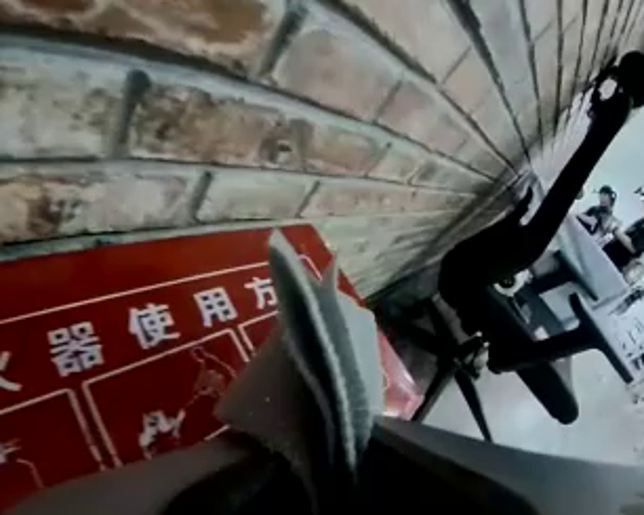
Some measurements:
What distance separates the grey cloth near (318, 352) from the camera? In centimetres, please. It's 8.1 cm away.
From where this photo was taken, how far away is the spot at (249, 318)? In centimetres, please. Around 19.1 cm.
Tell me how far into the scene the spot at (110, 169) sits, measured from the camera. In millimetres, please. It's roughly 149 mm from the lens.
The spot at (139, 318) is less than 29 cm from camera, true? yes
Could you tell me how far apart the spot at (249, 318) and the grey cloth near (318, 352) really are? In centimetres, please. Roughly 12.0 cm.
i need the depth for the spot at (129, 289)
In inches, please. Looks like 6.0 in.
